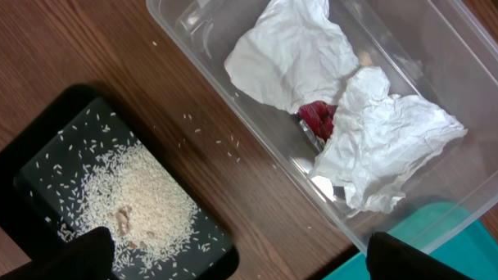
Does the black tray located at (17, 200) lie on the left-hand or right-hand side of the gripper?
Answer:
left
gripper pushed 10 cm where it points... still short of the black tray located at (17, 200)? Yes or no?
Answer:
yes
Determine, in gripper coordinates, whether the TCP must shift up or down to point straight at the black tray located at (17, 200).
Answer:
down
